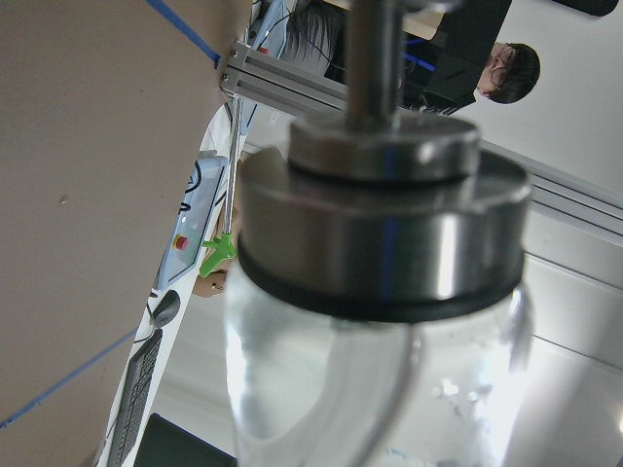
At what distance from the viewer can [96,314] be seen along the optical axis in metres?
0.517

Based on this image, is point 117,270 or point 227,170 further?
point 227,170

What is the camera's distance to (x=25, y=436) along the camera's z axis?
0.458 metres

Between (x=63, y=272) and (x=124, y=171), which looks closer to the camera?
(x=63, y=272)

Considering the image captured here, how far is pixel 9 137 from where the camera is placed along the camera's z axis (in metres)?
0.282

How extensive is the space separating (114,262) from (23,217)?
18.6 cm

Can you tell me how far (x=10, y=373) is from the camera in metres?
0.386

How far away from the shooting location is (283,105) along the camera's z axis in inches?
23.53

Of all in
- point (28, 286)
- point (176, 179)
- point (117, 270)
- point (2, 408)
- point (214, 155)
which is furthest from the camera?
point (214, 155)

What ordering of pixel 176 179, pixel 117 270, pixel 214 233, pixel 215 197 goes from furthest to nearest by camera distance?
pixel 214 233
pixel 215 197
pixel 176 179
pixel 117 270

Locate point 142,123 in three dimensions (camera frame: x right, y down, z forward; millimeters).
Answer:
(-169, -108, 447)

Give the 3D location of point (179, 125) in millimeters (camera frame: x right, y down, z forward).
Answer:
(-159, -128, 537)

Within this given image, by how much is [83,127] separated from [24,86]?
7.6 centimetres

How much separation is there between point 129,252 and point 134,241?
0.046 feet

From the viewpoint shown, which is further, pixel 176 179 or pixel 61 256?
pixel 176 179

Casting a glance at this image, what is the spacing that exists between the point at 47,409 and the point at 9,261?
0.238 metres

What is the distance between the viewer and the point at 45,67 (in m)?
0.290

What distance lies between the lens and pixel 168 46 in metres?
0.437

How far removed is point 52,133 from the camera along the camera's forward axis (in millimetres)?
320

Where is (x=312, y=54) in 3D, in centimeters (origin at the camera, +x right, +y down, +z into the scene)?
(0.1, -56.8, 144.4)

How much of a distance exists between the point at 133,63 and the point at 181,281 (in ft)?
2.788

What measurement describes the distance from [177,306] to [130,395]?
235mm

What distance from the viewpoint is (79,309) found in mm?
468
